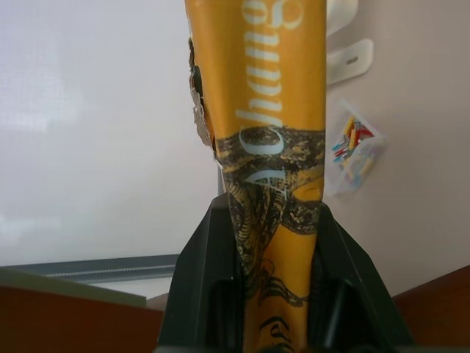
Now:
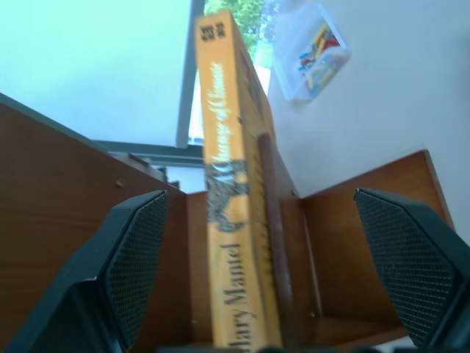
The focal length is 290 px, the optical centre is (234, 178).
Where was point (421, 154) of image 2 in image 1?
out of view
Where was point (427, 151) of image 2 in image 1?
out of view
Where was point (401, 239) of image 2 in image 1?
on the gripper
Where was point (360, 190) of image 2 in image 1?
on the gripper
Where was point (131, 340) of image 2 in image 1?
on the gripper
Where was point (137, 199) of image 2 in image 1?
on the gripper
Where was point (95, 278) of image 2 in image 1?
on the gripper
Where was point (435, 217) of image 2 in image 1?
on the gripper
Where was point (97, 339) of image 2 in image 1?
on the gripper
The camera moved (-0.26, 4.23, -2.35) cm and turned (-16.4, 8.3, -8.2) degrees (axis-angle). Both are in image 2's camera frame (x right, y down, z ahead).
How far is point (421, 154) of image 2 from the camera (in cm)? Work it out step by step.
Match in image 1: out of view, so can't triangulate
Estimated depth ≈ 27.1 cm
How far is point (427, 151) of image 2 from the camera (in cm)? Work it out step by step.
Match in image 1: out of view, so can't triangulate
Estimated depth ≈ 27.3 cm
